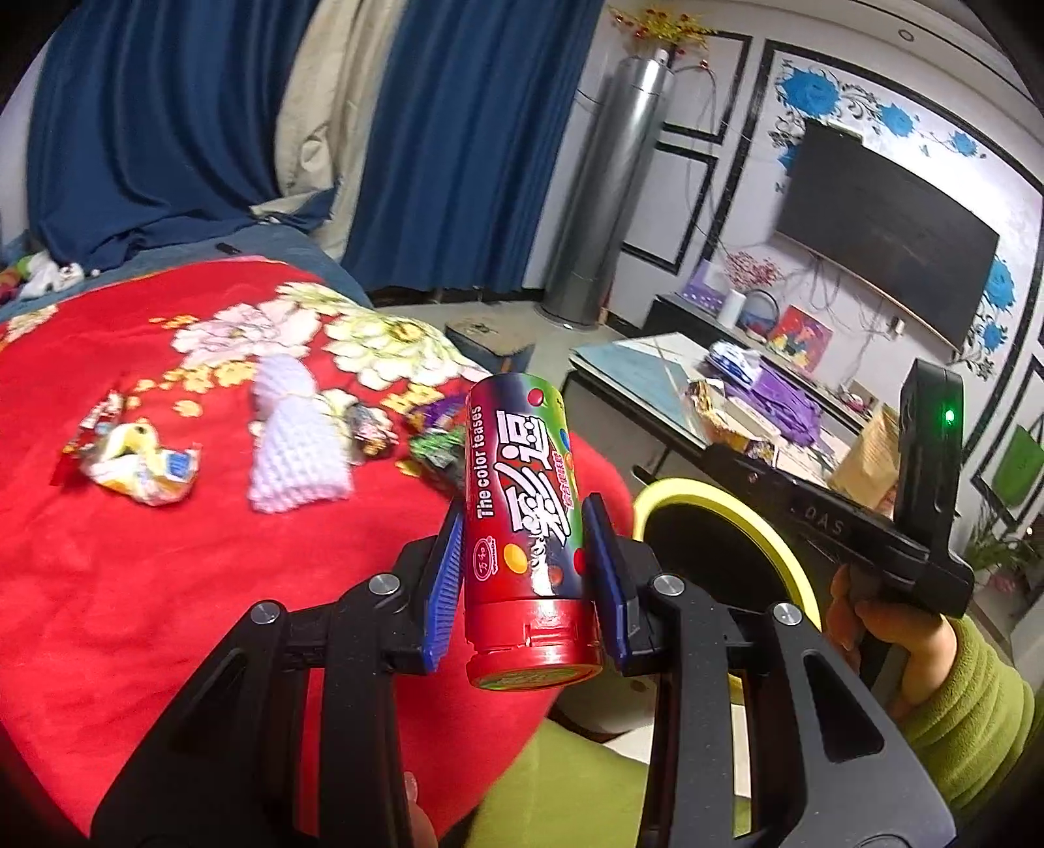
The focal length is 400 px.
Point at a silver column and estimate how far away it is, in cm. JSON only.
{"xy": [601, 196], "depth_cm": 202.6}
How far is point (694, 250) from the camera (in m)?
2.086
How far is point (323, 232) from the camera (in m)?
1.418
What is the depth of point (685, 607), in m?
0.067
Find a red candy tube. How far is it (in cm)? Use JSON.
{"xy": [522, 522], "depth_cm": 9.8}
